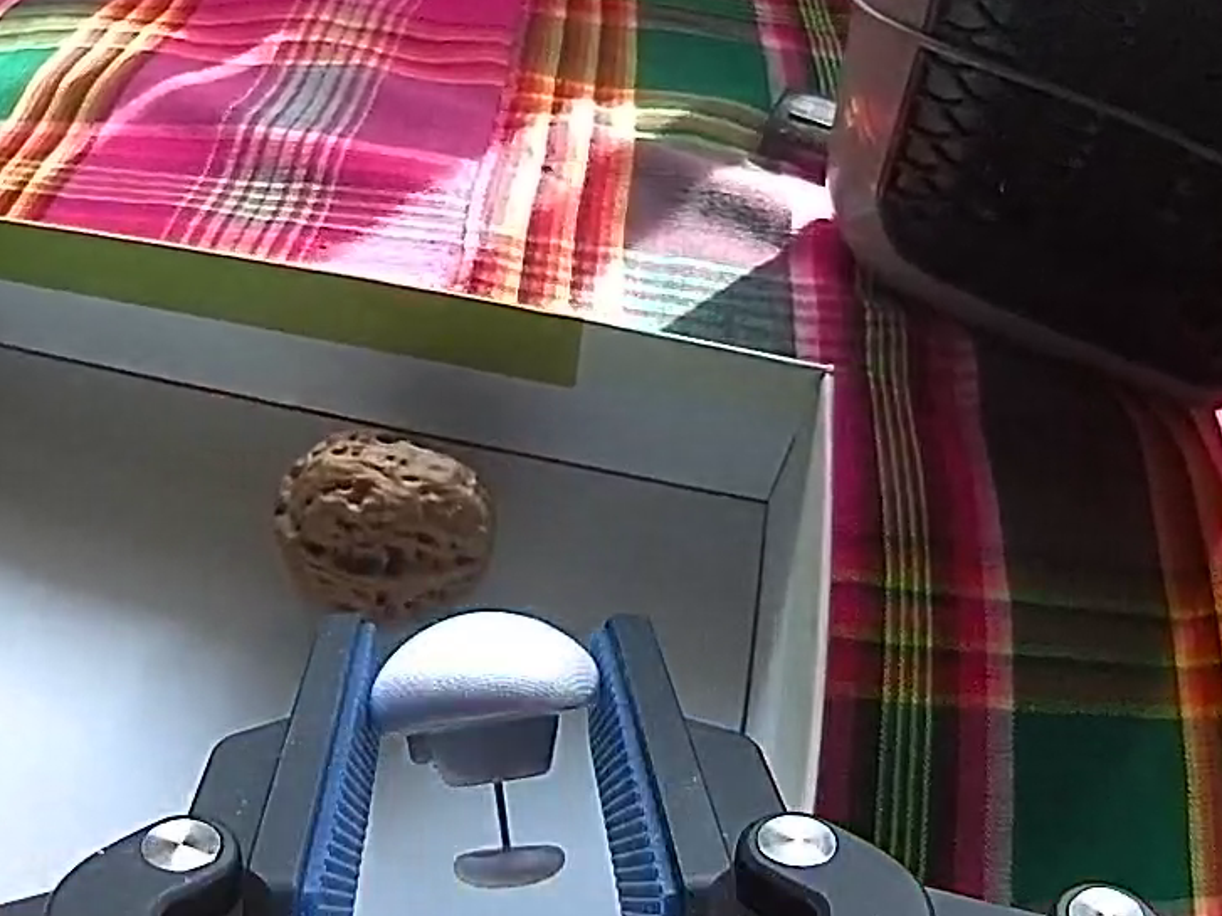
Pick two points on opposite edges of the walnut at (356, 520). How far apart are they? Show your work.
True size ≈ 3.1 cm
Edge pixels: (276, 504), (490, 549)
Size in the image = √((490 - 276)² + (549 - 504)²) = 219 px
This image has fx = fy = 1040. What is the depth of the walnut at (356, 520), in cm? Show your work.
Depth = focal length × true size / size in the image = 1040 × 3.1 / 219 = 14.7 cm
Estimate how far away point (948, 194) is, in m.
0.174
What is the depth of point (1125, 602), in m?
0.159
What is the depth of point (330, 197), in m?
0.221
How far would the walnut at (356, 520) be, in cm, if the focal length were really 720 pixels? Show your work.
Depth = focal length × true size / size in the image = 720 × 3.1 / 219 = 10.2 cm
